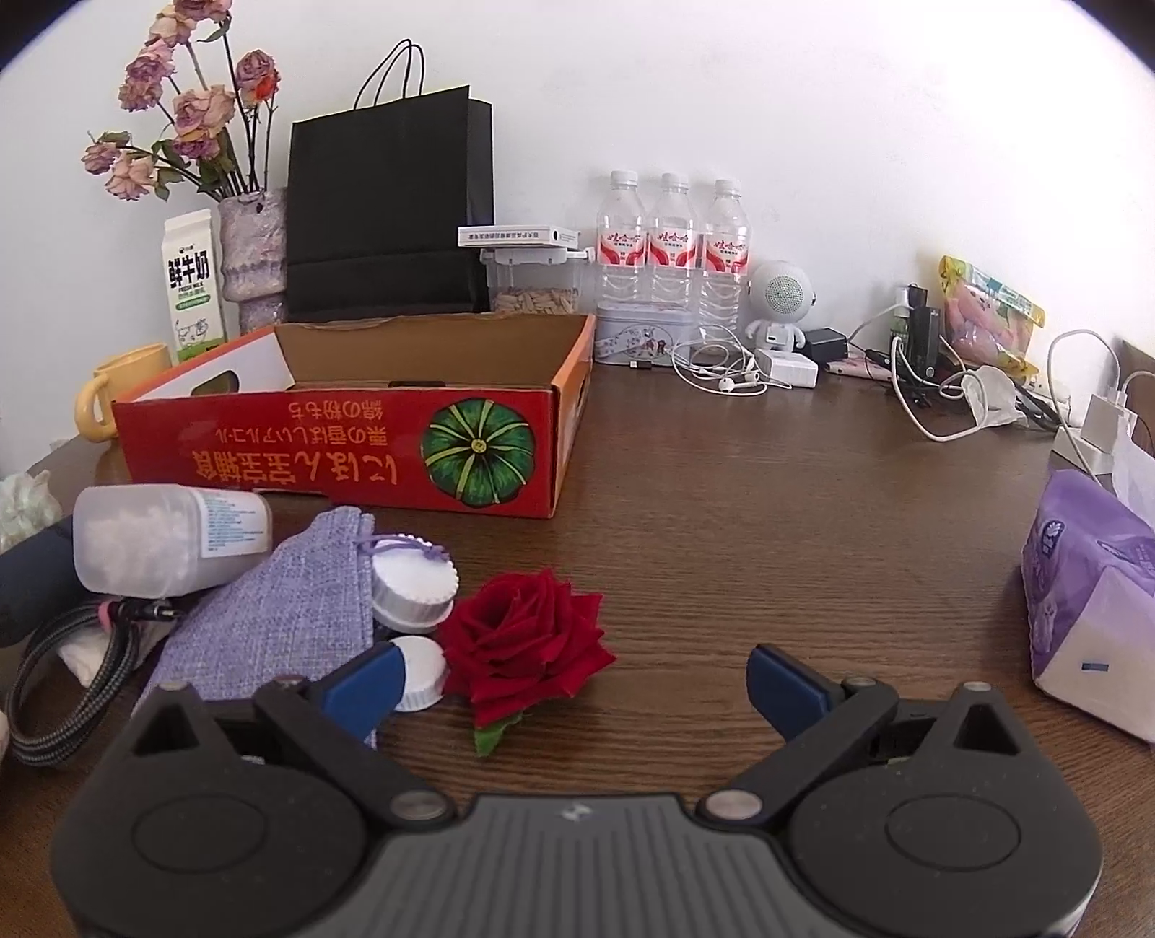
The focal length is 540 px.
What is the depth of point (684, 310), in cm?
55.2
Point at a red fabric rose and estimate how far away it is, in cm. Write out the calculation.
Location: (519, 643)
Edge pixels: (448, 666), (597, 614)
Span in pixels = sqrt((597 - 448)^2 + (666 - 614)^2) = 158 px
Actual span: about 5.2 cm
Depth = focal length * actual span / span in pixels = 540 * 5.2 / 158 = 17.8 cm
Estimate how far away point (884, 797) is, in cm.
5.1
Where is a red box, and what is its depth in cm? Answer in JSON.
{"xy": [455, 412], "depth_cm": 25.2}
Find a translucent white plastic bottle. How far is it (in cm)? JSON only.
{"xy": [619, 216], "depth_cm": 58.1}
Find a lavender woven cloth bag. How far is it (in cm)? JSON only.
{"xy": [298, 613], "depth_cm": 16.8}
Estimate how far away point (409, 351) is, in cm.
46.4
